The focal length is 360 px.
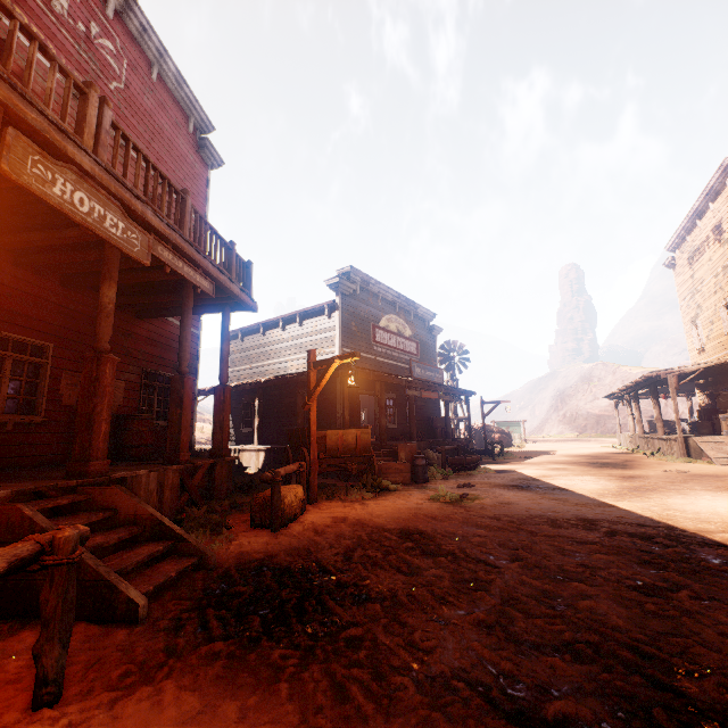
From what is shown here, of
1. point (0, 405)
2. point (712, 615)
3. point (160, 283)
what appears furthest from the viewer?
point (160, 283)

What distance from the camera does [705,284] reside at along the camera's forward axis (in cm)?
1975

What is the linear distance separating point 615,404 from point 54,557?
107ft

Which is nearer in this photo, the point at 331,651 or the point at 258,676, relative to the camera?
the point at 258,676

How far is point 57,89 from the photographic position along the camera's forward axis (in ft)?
25.1

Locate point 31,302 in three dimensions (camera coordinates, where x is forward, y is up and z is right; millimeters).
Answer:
(6910, 1177, -6316)

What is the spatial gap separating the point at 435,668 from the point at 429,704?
1.03 feet

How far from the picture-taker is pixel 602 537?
16.1ft

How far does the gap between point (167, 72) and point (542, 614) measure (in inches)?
617

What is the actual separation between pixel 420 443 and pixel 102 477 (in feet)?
43.5

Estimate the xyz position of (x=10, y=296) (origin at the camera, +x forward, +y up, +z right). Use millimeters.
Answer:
(6551, 1218, -6356)

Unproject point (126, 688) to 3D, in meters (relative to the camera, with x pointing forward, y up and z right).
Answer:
(2.19, -1.95, -1.42)

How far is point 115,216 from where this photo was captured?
4.77m

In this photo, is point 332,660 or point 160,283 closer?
point 332,660

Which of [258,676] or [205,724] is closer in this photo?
[205,724]

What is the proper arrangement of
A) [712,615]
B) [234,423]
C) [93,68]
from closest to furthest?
[712,615] → [93,68] → [234,423]

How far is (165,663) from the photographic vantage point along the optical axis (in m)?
2.40

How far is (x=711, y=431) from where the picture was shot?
54.6 feet

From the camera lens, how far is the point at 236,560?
441 cm

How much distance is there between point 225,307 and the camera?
29.7ft

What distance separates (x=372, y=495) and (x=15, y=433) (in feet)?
22.5

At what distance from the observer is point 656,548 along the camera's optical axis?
14.5 feet

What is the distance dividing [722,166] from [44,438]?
85.9 feet
